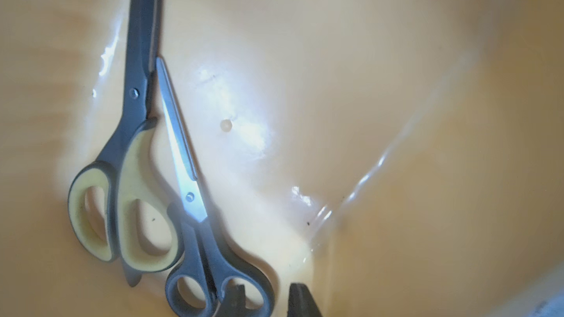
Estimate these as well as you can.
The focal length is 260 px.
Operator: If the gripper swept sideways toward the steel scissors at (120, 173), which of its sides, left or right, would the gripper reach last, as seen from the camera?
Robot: Left.
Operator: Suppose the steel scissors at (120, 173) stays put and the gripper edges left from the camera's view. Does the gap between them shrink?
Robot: Yes.
